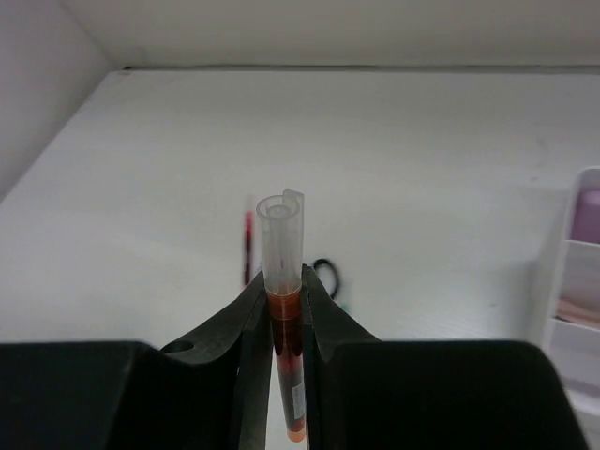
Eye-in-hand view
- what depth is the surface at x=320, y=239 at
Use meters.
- Around 0.436 meters.
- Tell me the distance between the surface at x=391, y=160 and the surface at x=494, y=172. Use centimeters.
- About 11.8 centimeters apart.
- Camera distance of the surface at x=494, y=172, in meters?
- 0.415 meters or so.
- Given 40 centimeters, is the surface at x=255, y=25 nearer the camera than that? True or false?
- False.
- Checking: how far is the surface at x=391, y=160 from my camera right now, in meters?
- Maybe 0.464 meters.
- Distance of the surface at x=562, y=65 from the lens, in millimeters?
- I'd estimate 479 millimeters.
